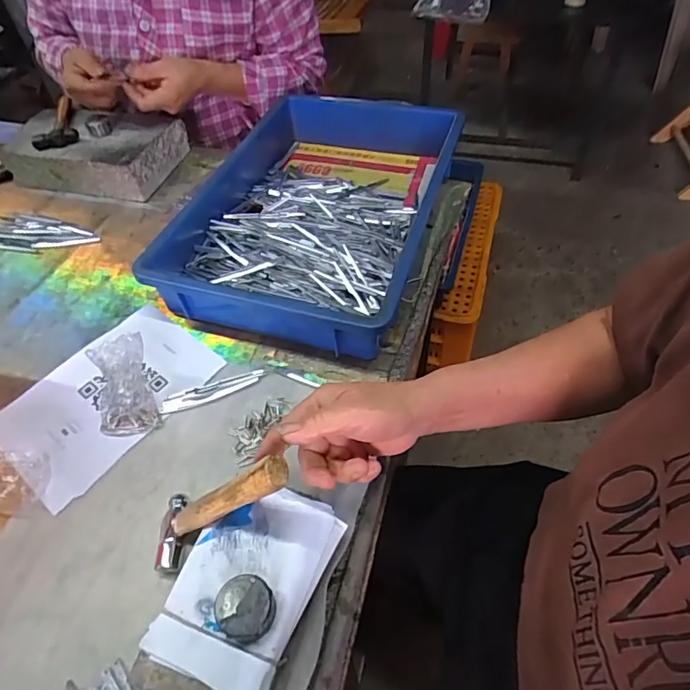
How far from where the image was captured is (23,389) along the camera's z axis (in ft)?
1.748

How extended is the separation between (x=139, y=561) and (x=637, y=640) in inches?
13.99

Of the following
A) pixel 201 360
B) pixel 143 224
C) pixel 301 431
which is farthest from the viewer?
pixel 143 224

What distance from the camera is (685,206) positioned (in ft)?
4.176

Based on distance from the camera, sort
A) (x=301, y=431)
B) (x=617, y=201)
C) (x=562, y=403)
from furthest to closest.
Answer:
1. (x=617, y=201)
2. (x=562, y=403)
3. (x=301, y=431)

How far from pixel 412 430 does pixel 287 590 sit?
5.73 inches

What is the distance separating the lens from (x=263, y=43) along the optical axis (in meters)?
0.752

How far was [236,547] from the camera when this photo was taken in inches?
14.74

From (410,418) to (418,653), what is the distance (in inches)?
22.61

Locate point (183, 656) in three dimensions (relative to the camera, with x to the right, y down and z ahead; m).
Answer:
(-0.108, 0.208, 0.332)

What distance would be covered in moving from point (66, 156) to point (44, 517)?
1.713 feet

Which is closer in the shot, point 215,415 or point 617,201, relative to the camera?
point 215,415

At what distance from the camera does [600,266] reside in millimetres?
1237

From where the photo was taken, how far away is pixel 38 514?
1.425 ft

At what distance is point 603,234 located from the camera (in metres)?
1.296

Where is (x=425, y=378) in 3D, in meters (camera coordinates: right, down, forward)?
(0.060, 0.025, 0.371)

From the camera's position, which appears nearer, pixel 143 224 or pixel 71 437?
pixel 71 437

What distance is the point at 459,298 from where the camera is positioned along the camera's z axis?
936mm

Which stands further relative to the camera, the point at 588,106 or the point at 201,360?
the point at 588,106

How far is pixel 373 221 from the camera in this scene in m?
0.628

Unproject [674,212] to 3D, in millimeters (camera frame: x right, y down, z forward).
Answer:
(850, -343, 1279)

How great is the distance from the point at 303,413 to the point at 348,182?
17.38 inches

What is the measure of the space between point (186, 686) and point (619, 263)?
49.76 inches
